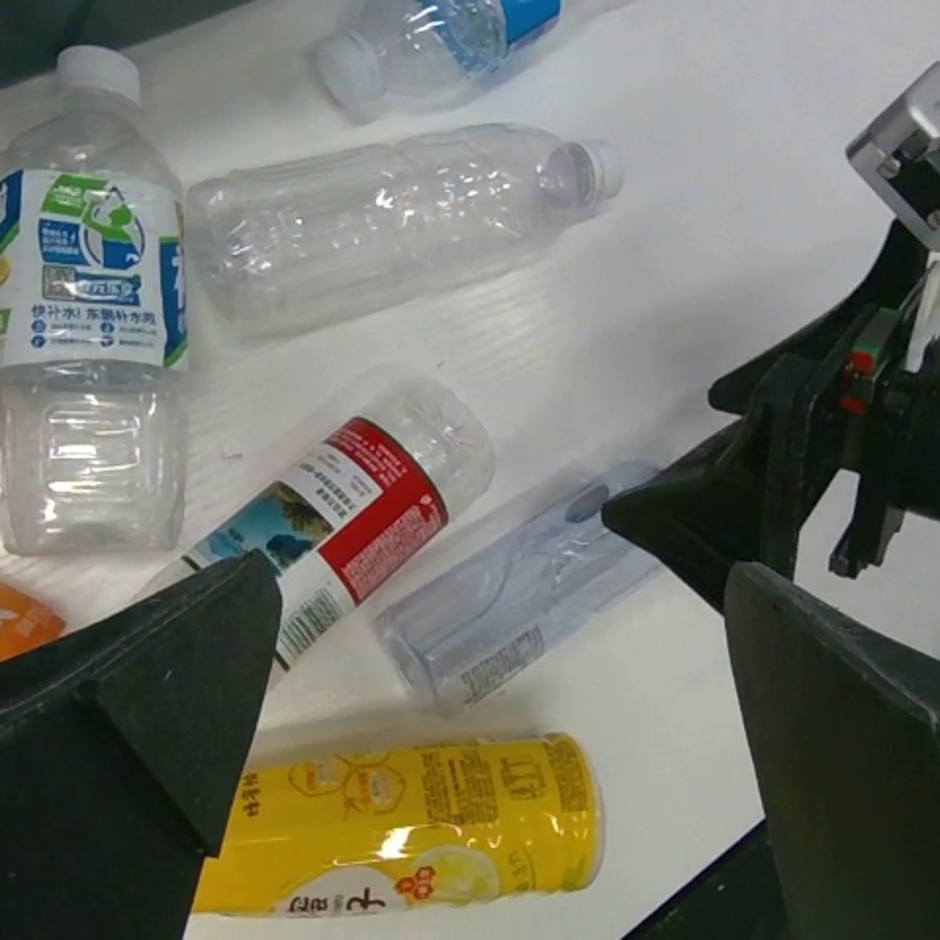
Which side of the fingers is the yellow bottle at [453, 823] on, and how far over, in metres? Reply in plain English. Measured sideways from the fingers, the position of the yellow bottle at [453, 823] is 0.024 metres left.
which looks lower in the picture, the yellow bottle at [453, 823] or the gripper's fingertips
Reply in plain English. In the picture, the yellow bottle at [453, 823] appears lower than the gripper's fingertips.
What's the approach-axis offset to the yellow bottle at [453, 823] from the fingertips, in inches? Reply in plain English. The remaining forward travel before the fingers are even with the yellow bottle at [453, 823] is 0.9 inches.
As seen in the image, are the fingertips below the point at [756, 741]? No.
